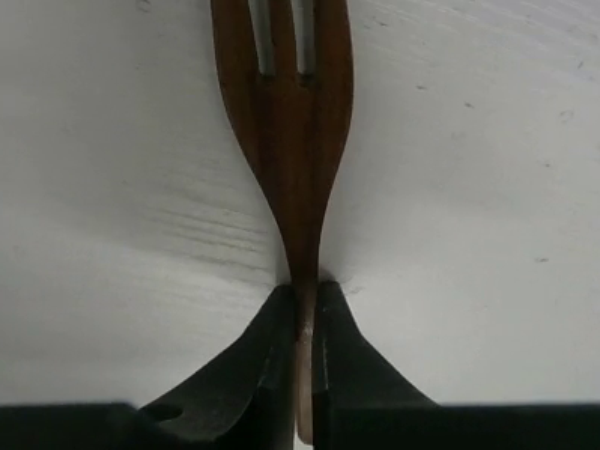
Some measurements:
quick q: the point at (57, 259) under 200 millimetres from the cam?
yes
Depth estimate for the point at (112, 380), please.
roughly 7 inches
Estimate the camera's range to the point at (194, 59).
roughly 4 inches
